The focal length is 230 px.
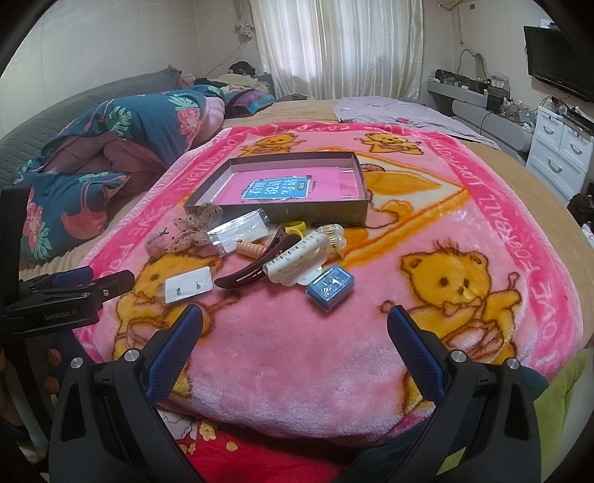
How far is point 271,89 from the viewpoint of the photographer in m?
2.279

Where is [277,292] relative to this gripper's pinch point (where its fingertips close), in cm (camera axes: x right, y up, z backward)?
(-2.0, -1.6, -11.7)

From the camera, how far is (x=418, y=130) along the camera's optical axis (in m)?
0.719

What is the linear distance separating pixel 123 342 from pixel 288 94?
2973 millimetres

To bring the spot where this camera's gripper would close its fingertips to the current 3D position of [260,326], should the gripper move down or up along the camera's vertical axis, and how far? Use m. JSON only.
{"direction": "down", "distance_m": 0.047}

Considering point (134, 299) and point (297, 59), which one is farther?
point (297, 59)

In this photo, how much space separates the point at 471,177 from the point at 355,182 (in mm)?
315

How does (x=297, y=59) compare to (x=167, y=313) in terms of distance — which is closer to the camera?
(x=167, y=313)

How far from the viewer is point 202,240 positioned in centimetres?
30.3

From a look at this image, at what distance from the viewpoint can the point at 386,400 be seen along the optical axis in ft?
0.524

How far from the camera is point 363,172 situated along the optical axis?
471mm

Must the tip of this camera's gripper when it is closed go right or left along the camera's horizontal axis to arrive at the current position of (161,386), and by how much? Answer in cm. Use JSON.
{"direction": "left", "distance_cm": 5.1}

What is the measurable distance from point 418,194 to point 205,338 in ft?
1.380

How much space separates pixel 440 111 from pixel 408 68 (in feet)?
2.235

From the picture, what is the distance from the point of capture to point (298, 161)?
1.661ft

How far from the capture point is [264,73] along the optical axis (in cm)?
220.9

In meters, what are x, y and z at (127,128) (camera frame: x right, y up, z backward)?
(-0.478, 0.330, -0.456)

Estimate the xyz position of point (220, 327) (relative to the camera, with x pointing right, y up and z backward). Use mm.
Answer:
(-78, -88, -222)

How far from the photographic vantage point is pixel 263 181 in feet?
1.552

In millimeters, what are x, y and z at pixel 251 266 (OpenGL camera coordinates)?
(-46, -24, -241)

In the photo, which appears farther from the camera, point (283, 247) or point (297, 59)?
point (297, 59)

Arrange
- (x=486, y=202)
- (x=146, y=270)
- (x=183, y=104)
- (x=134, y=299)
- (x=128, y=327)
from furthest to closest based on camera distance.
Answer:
(x=183, y=104) → (x=486, y=202) → (x=146, y=270) → (x=134, y=299) → (x=128, y=327)

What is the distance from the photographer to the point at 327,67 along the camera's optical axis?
2087mm

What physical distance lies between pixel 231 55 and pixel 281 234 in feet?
10.024

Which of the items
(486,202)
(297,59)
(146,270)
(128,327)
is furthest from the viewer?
(297,59)

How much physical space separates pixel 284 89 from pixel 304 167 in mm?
2558

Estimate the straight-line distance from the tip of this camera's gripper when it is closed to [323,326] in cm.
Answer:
9.9
